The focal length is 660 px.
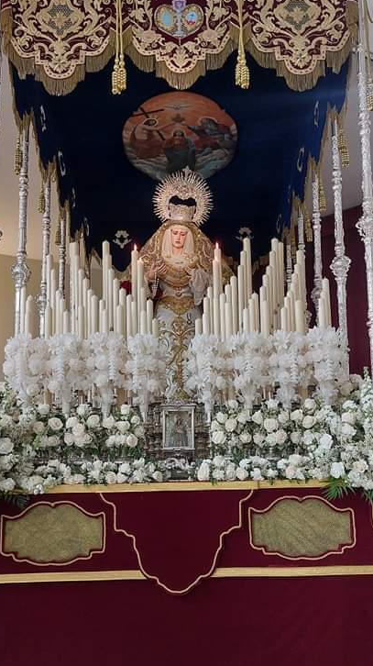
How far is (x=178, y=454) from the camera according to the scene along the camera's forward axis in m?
3.63

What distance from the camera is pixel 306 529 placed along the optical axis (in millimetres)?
3189

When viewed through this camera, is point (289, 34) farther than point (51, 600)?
Yes

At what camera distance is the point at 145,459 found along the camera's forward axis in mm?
3407

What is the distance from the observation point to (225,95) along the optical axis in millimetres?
5115

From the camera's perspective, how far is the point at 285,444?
346 cm

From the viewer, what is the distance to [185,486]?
316 centimetres

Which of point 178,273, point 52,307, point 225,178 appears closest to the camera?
point 52,307

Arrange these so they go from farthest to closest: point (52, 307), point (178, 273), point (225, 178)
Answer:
1. point (225, 178)
2. point (178, 273)
3. point (52, 307)

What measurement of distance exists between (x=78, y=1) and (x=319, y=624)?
3.82m

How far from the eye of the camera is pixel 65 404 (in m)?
3.55

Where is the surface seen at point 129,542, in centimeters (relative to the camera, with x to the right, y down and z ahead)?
(-27, 101, 311)

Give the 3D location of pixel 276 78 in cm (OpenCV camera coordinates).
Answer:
(63, -179, 478)

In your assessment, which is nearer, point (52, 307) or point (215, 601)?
point (215, 601)

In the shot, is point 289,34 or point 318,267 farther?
point 318,267

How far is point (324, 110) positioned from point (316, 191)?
2.03ft

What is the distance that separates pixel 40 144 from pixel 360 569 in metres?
3.76

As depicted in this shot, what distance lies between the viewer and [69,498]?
3164 mm

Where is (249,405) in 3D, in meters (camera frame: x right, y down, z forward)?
(0.35, 0.40, 3.60)

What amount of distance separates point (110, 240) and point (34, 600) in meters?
4.58

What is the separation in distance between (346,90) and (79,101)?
1.96 m

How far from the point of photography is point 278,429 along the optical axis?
3.44 metres

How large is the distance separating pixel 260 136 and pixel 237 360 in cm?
261
